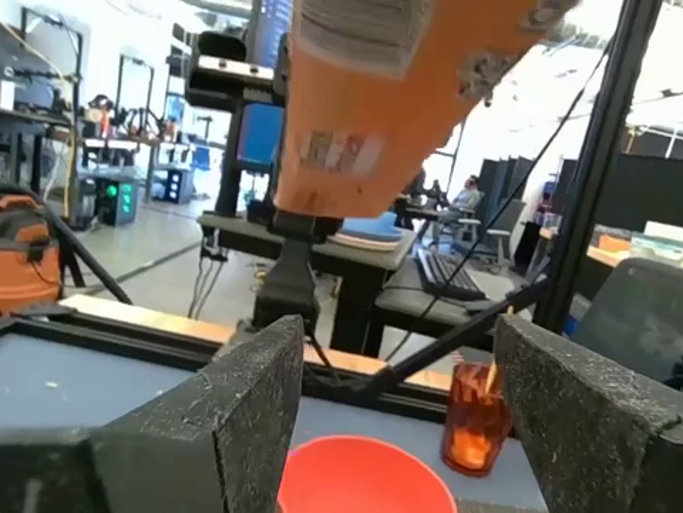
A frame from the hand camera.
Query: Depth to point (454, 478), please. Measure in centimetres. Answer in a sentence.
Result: The distance from the camera to point (454, 478) is 53.5 centimetres.
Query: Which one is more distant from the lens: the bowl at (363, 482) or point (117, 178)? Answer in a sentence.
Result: Comparing how far the bowl at (363, 482) and point (117, 178) are from the camera, the farther is point (117, 178).
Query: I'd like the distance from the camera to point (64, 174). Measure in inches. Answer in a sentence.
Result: Point (64, 174) has a depth from the camera of 155.9 inches.
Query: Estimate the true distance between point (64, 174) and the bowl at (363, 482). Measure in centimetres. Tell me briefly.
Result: Straight-line distance, point (64, 174) to the bowl at (363, 482): 433.3 centimetres.
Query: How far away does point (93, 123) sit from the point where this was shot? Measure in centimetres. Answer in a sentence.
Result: The distance from the camera to point (93, 123) is 437.6 centimetres.
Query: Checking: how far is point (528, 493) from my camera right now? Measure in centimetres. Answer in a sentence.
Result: The z-distance from the camera to point (528, 493) is 53.1 centimetres.
